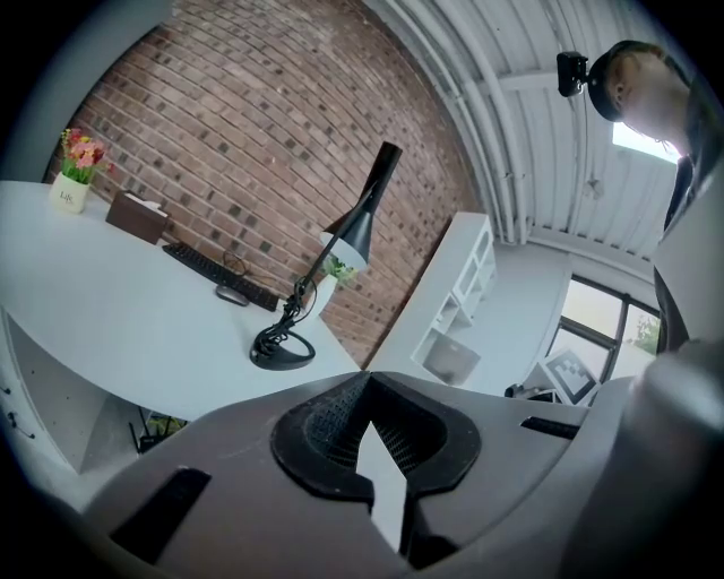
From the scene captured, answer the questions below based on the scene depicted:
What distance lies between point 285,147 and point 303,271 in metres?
0.545

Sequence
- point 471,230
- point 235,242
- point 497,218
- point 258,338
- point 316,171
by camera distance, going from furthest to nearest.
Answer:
point 497,218, point 471,230, point 316,171, point 235,242, point 258,338

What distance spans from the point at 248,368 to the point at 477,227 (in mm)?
1402

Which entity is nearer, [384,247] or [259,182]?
[259,182]

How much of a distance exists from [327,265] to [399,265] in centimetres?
58.1

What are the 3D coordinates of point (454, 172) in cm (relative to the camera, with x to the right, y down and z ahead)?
(72.1, -94.9, 113.2)

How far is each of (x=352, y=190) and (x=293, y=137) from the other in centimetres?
35.6

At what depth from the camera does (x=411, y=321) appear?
111.0cm

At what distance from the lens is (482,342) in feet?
5.328

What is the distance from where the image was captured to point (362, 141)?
0.691 metres

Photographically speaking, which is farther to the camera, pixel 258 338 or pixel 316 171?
pixel 316 171

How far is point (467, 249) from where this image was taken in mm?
1042

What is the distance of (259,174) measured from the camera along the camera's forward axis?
20.69 inches

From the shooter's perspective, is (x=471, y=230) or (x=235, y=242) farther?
(x=471, y=230)

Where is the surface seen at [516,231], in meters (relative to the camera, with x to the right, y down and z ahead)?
(1.814, -0.702, 1.597)

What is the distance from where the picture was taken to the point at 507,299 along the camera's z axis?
5.396 feet

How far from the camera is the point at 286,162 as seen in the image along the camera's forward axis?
22.14 inches

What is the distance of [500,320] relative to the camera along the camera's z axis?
1606 millimetres

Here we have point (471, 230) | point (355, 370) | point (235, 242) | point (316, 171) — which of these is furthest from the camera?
point (471, 230)

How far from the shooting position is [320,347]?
0.519 meters

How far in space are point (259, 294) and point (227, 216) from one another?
0.330 m

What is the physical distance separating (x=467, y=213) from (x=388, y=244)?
2.394 feet

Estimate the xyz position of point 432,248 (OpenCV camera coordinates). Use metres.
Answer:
(0.529, -0.324, 1.265)
